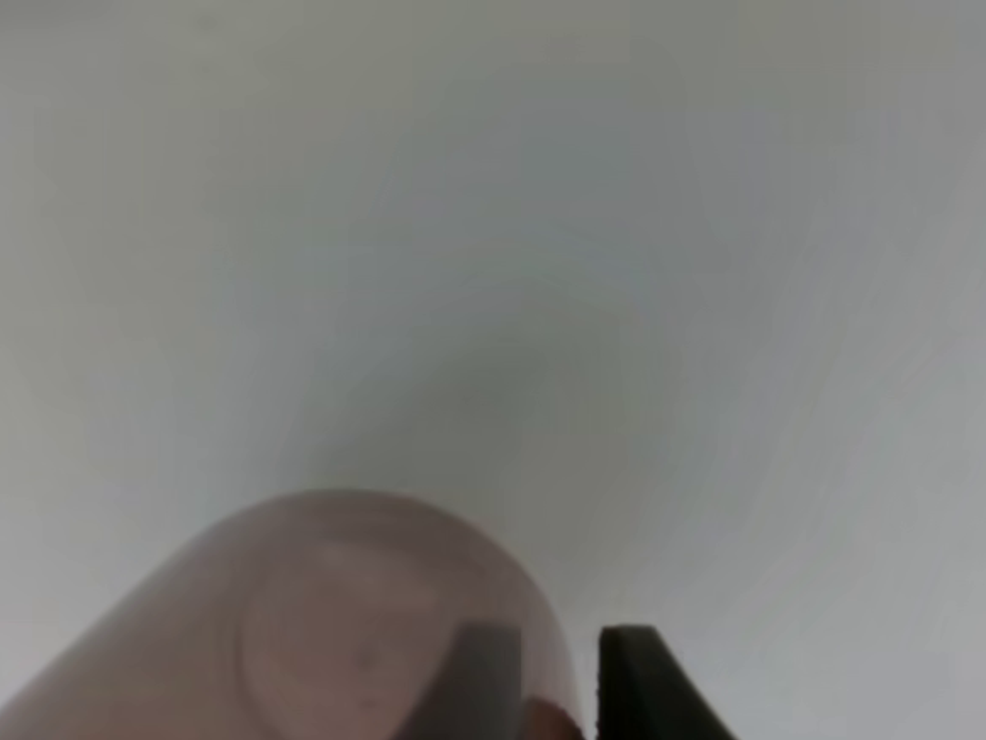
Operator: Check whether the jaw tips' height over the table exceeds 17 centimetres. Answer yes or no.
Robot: No.
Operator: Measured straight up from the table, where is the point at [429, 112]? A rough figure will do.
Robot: 0 centimetres.
